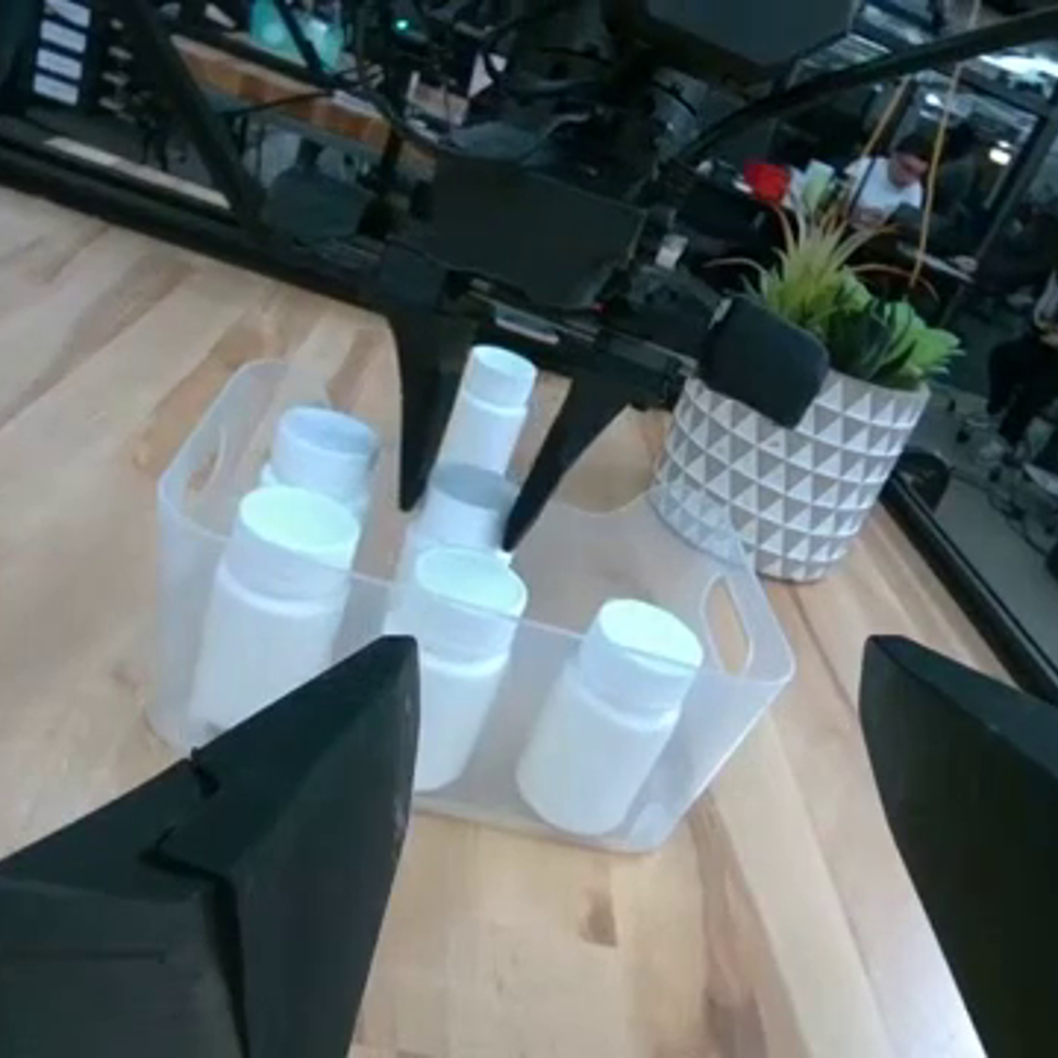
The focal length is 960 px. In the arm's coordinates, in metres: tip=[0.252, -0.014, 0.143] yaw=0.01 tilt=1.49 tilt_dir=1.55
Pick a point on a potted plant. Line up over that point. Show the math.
Potted plant: pixel (797, 480)
Where the gripper would land: below the picture
Offset right in the picture ≈ 0.153 m
Offset up in the picture ≈ 0.395 m
Picture right, in the arm's axes = (cos(yaw), sin(yaw)) = (cos(0.01), sin(0.01)) = (1.000, 0.010)
Picture up, in the arm's axes = (-sin(yaw), cos(yaw)) = (-0.010, 1.000)
Move = offset right × picture right + offset up × picture up = 0.153 × (1.000, 0.010) + 0.395 × (-0.010, 1.000) = (0.149, 0.397) m
New position = tip + move = (0.252, -0.014) + (0.149, 0.397) = (0.401, 0.383) m
Length of the move = √(0.149² + 0.397²) = 0.424 m
Lined up before the move (within 0.02 m)? 0.424 ≥ 0.02, so no
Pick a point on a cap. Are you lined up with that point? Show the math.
Cap: pixel (289, 556)
Where the gripper would land: below the picture
Offset right in the picture ≈ -0.065 m
Offset up in the picture ≈ 0.139 m
Picture right, in the arm's axes = (cos(yaw), sin(yaw)) = (cos(0.01), sin(0.01)) = (1.000, 0.010)
Picture up, in the arm's axes = (-sin(yaw), cos(yaw)) = (-0.010, 1.000)
Move = offset right × picture right + offset up × picture up = -0.065 × (1.000, 0.010) + 0.139 × (-0.010, 1.000) = (-0.066, 0.138) m
New position = tip + move = (0.252, -0.014) + (-0.066, 0.138) = (0.186, 0.124) m
Length of the move = √((-0.066)² + 0.138²) = 0.153 m
Lined up (within 0.02 m)? 0.153 ≥ 0.02, so no
